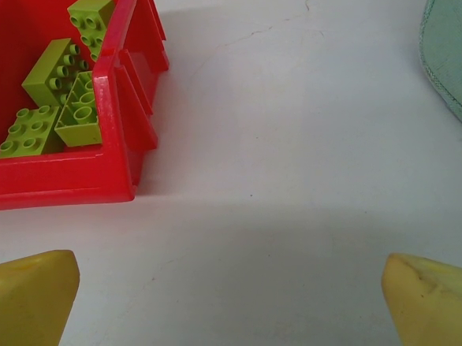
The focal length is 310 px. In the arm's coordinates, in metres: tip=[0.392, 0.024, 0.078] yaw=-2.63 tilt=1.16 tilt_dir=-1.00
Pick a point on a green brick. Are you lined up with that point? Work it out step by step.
Green brick: pixel (48, 83)
Where the gripper would land if lowered vertically: (248, 316)
Offset right in the picture ~ -0.145 m
Offset up in the picture ~ 0.157 m
Picture right, in the arm's axes = (cos(yaw), sin(yaw)) = (cos(-2.63), sin(-2.63)) = (-0.872, -0.490)
Picture up, in the arm's axes = (-sin(yaw), cos(yaw)) = (0.490, -0.872)
Move = offset right * picture right + offset up * picture up = -0.145 * (-0.872, -0.490) + 0.157 * (0.490, -0.872) = (0.203, -0.066) m
New position = tip + move = (0.392, 0.024) + (0.203, -0.066) = (0.595, -0.042) m
Distance to move = sqrt(0.203**2 + (-0.066)**2) = 0.213 m
Lined up (within 0.02 m)? 0.213 >= 0.02, so no
